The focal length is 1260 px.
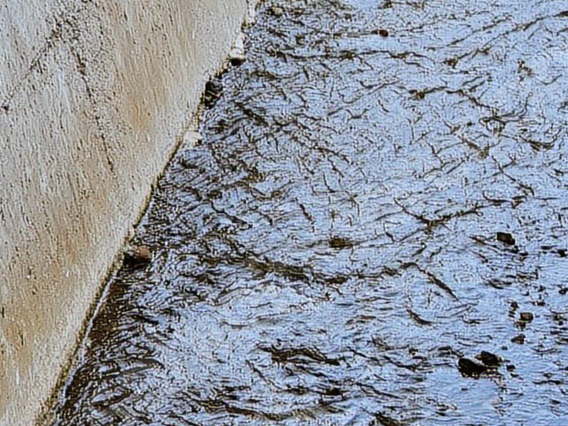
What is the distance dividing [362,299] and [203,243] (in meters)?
0.76

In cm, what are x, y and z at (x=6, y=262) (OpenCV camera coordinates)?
(-85, 15, 391)

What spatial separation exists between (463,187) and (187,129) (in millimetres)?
1357

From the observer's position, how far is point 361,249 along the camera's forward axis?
499cm

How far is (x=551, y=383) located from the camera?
13.8 ft

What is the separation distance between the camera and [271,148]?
5797 millimetres

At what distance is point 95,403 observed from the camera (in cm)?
419

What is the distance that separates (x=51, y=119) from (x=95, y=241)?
1.78 ft

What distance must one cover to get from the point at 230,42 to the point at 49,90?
2481 mm

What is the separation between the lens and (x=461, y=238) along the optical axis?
504cm

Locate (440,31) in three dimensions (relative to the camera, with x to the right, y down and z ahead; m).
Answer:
(0.87, -1.00, 6.95)

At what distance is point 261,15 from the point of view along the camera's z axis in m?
7.29

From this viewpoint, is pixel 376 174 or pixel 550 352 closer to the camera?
pixel 550 352

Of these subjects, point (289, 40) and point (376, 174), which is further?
point (289, 40)

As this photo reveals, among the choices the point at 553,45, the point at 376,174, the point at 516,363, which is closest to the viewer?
the point at 516,363

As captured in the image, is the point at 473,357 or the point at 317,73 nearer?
the point at 473,357

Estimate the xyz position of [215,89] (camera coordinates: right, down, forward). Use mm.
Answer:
(-339, -619, 6333)

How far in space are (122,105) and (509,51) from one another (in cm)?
248

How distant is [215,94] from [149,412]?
8.25 ft

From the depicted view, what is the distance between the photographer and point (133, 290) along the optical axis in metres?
4.79

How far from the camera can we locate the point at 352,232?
5.10m

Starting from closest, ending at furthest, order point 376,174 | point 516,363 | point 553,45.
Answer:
point 516,363 < point 376,174 < point 553,45

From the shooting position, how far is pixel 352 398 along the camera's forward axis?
4.15 metres
